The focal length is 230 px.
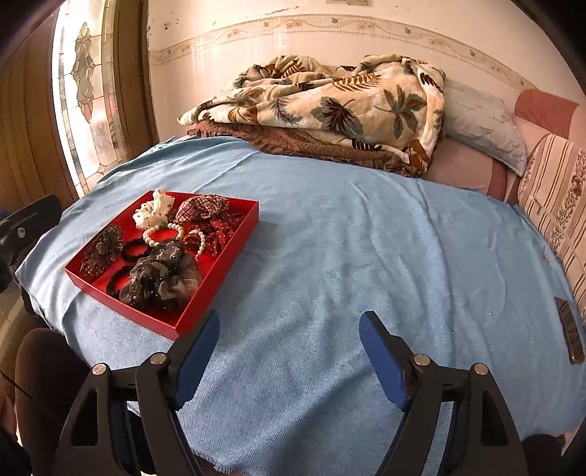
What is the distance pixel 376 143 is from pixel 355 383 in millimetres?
595

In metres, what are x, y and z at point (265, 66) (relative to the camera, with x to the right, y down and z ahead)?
(-0.097, -0.774, 0.690)

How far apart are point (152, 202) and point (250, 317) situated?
289 millimetres

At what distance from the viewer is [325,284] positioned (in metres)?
0.262

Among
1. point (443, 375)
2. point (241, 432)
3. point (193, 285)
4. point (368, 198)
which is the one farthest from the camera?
point (368, 198)

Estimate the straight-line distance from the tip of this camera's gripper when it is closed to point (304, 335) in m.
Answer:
0.091

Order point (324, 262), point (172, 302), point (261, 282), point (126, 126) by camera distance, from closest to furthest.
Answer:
point (172, 302), point (261, 282), point (324, 262), point (126, 126)

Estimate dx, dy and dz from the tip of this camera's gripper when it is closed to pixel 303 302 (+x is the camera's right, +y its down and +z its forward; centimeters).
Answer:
(1.4, 1.8, 11.1)

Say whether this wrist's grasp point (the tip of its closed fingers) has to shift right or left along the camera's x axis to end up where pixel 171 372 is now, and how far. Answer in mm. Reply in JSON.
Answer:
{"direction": "left", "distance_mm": 43}

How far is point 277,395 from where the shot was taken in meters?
0.164

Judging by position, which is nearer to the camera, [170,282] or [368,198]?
[170,282]

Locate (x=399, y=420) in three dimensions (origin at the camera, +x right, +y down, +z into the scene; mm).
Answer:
(95, 145, 136)

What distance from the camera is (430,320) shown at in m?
0.215

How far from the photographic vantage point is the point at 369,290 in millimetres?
254

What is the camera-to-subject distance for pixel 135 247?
0.292m

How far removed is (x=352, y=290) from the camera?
0.254 m

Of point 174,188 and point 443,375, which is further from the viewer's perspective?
point 174,188

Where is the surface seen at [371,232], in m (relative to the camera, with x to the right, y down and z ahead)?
(0.133, -0.032, 0.343)

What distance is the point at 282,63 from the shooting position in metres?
0.659

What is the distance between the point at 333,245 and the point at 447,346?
0.679ft

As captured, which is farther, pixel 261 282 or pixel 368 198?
pixel 368 198

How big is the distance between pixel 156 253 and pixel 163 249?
0.035 ft

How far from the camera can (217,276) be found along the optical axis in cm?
24.5

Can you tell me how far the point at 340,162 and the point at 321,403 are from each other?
59.3 centimetres

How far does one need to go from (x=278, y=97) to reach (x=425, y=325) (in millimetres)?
700

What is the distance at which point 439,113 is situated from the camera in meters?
0.406

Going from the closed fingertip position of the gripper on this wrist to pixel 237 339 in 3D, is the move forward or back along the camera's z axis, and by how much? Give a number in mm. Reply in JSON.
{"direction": "forward", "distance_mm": 74}
